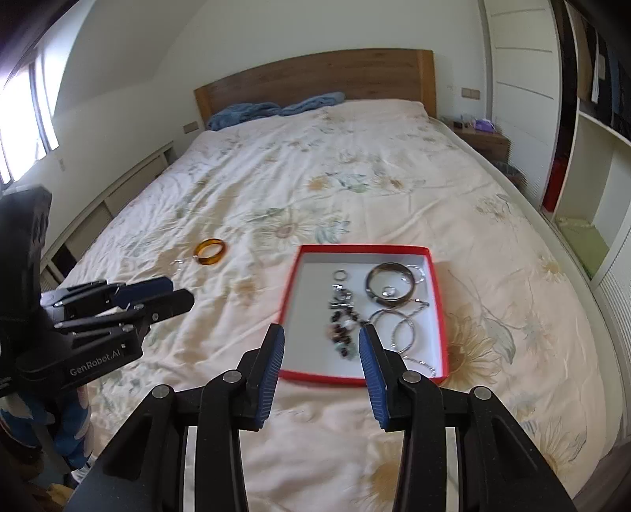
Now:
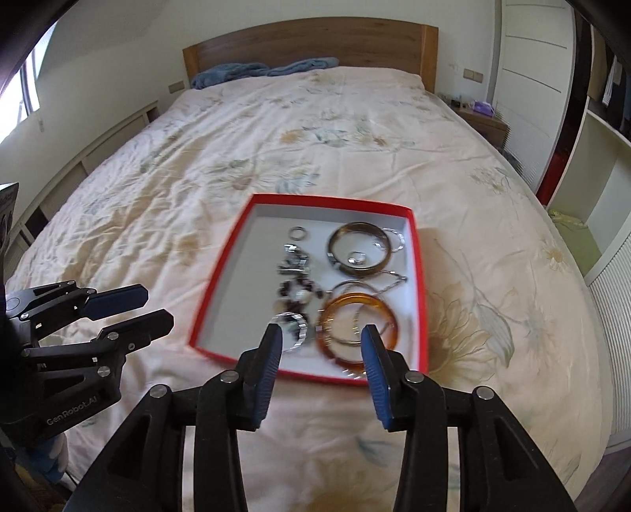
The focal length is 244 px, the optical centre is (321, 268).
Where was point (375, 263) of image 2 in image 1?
[403, 294]
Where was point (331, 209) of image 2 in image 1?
[365, 254]
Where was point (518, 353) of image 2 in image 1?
[519, 352]
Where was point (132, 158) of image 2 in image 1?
[163, 202]
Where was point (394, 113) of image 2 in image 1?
[404, 149]
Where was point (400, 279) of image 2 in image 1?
[423, 305]
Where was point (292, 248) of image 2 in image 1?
[339, 288]
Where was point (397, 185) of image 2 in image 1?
[415, 226]
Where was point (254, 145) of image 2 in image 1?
[286, 193]
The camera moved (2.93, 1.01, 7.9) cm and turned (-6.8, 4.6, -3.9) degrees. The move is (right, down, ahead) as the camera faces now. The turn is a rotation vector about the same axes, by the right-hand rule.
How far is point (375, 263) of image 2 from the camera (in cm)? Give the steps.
Match in image 1: (403, 294)
Lens distortion: small
With the camera's turn undone = (403, 294) rotated by (6.8, -4.6, 3.9) degrees = (380, 269)
Parallax in y = 269 - 263 = 6 px, too small to triangulate
Estimated depth ≈ 27.3 cm
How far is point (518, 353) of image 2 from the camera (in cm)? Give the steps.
Match in image 1: (519, 352)
Lens distortion: too large to triangulate
Estimated depth ≈ 17.7 cm
